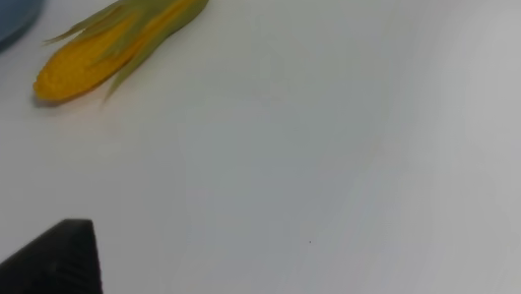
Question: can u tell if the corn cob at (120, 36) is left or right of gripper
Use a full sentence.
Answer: The side of the gripper that the corn cob at (120, 36) is on is the left.

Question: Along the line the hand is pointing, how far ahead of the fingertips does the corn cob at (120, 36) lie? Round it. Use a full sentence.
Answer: The axial distance from the jaws to the corn cob at (120, 36) is 37 centimetres.

